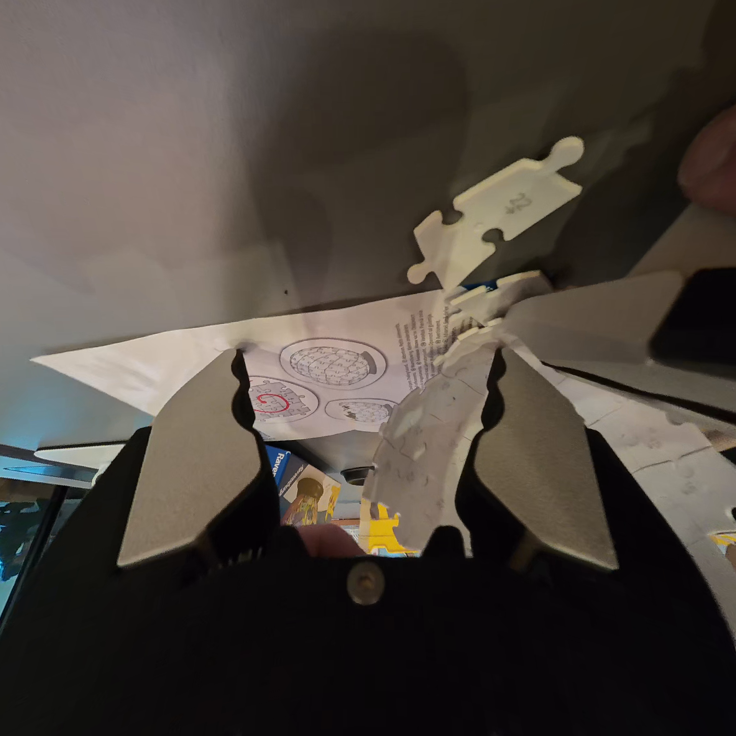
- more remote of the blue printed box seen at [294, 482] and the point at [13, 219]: the blue printed box seen at [294, 482]
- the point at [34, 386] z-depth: 6.4in
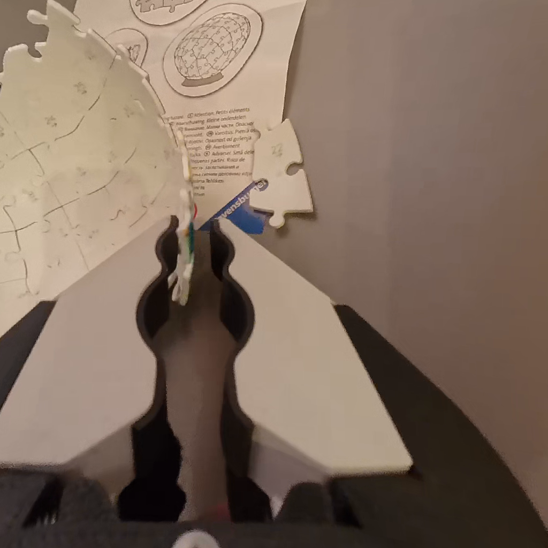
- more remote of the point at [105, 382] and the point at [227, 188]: the point at [227, 188]
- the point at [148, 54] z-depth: 8.3in
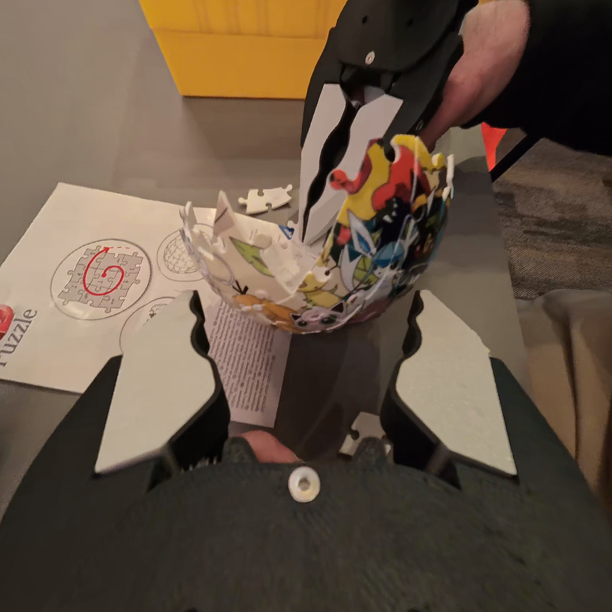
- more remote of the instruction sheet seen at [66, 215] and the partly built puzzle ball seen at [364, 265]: the instruction sheet
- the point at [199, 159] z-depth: 9.0in
